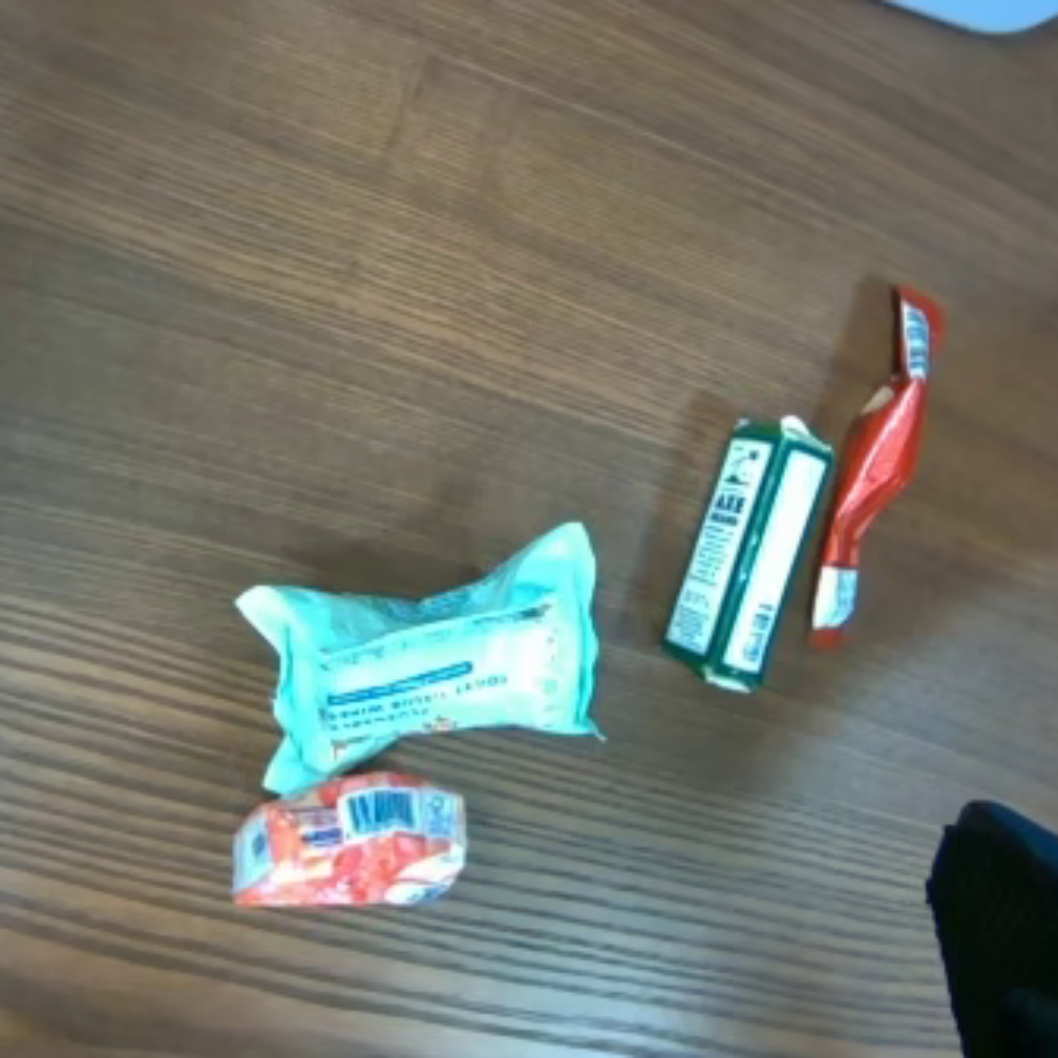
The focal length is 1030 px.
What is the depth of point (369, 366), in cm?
36.1
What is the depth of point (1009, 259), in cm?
43.2
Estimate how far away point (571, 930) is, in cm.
40.8
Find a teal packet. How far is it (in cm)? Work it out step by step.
Pixel: (477, 656)
Edge pixels: (278, 688), (593, 625)
Apparent span = √((593 - 278)² + (688 - 625)²) = 321 px
Physical span ≈ 10.8 cm
Depth = focal length × physical span / apparent span = 1030 × 10.8 / 321 = 34.7 cm
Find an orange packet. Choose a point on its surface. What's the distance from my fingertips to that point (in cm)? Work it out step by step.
Where the fingertips would meet: pixel (426, 861), depth ≈ 9.5 cm
Orange packet: pixel (351, 845), depth ≈ 32.9 cm
Ahead = object depth - fingertip depth = 32.9 - 9.5 = 23.4 cm
Right of the fingertips ≈ -2.6 cm
Down from the fingertips ≈ 7.8 cm
Distance = √(ahead² + right² + down²) = √(23.4² + (-2.6)² + 7.8²) = 24.8 cm
